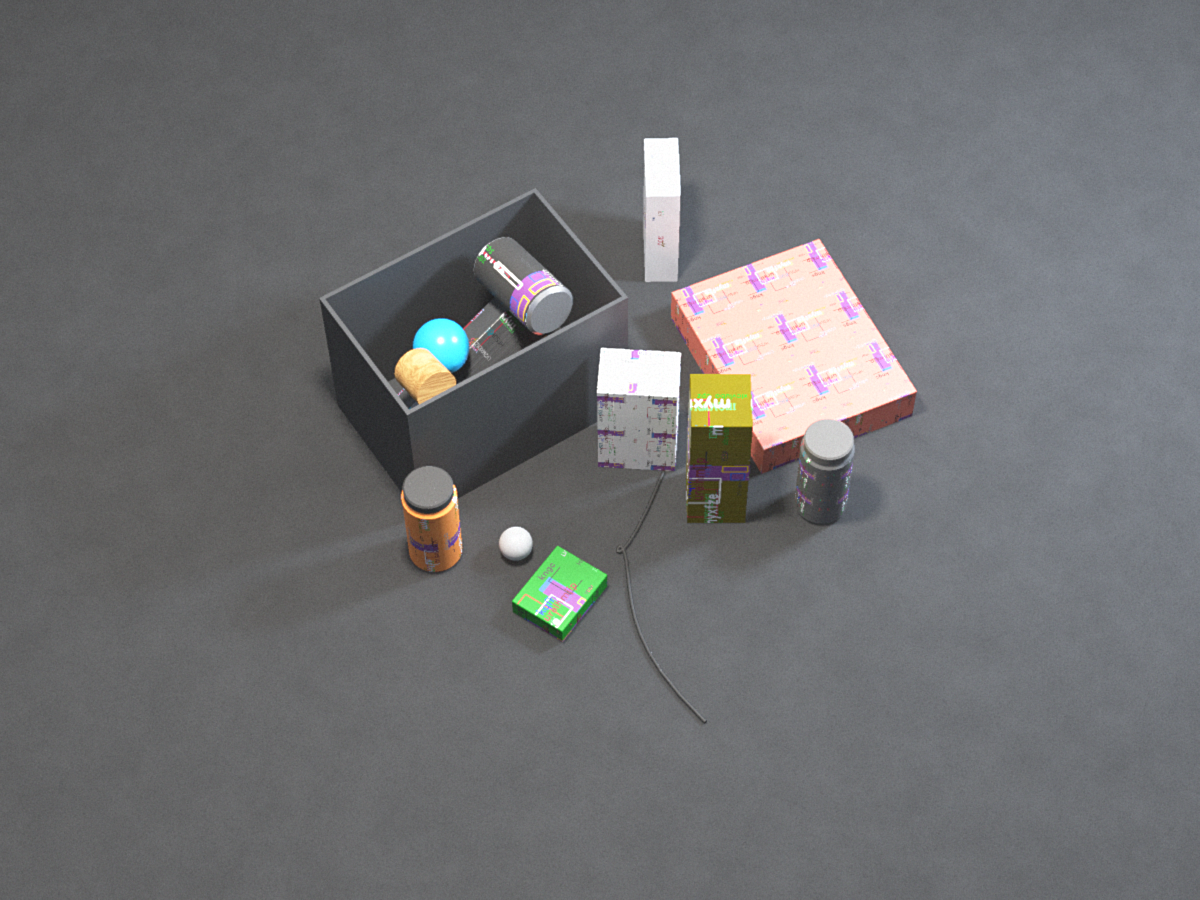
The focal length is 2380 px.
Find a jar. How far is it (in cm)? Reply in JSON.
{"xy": [431, 519], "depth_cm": 272.2}
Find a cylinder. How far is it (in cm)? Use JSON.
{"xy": [422, 375], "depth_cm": 273.8}
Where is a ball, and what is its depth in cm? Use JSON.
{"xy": [515, 543], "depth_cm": 280.3}
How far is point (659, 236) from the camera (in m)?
2.99
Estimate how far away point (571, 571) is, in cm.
279.3
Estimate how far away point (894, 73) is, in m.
3.26
